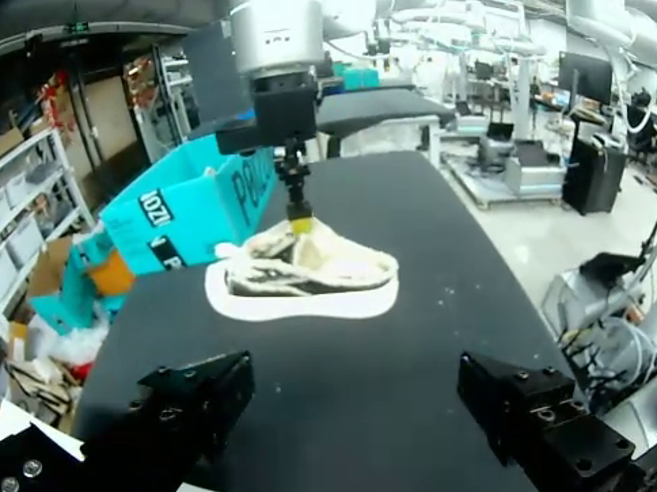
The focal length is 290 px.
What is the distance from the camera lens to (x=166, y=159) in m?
0.662

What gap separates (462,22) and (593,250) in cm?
154.4

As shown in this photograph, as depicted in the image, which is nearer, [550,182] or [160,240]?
[160,240]

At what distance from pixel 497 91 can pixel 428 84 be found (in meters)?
1.149

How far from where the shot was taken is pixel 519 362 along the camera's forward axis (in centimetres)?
24.0

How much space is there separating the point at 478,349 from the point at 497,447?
24.3 cm

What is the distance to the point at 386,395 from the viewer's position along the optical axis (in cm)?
25.3

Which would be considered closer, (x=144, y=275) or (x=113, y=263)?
(x=144, y=275)

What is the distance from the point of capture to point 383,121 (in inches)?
50.50

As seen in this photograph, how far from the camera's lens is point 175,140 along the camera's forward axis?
113.46 inches

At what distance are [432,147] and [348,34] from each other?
1207mm

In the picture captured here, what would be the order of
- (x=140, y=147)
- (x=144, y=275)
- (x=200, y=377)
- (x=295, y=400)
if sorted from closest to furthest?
(x=200, y=377)
(x=295, y=400)
(x=144, y=275)
(x=140, y=147)

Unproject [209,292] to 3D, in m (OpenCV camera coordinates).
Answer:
(-0.166, 0.062, 0.373)

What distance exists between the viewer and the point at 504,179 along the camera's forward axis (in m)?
1.813

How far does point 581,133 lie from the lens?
136.7 centimetres

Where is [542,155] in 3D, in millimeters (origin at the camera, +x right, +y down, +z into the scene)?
(1468, -660, 1522)

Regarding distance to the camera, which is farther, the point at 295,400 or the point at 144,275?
the point at 144,275

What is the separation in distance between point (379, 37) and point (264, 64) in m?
1.397

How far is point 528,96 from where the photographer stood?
152.3 centimetres

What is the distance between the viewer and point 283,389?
10.95 inches

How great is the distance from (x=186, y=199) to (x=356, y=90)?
2.598m

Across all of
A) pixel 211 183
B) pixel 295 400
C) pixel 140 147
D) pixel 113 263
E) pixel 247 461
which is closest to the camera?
pixel 247 461

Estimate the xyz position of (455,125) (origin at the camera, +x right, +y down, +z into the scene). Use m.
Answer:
(1.390, -1.375, 2.793)
